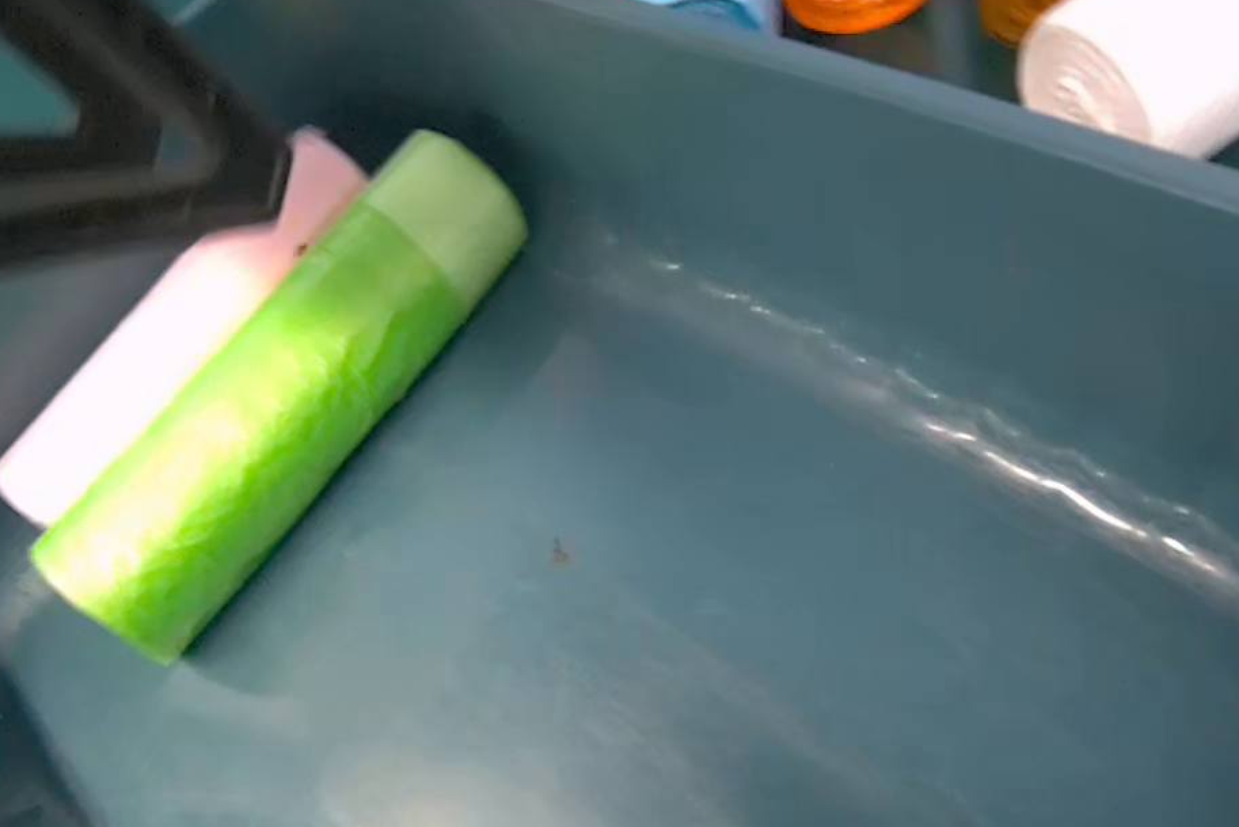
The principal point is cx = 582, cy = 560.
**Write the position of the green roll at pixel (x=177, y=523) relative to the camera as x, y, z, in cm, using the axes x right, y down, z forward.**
(-10.5, 0.0, 22.9)

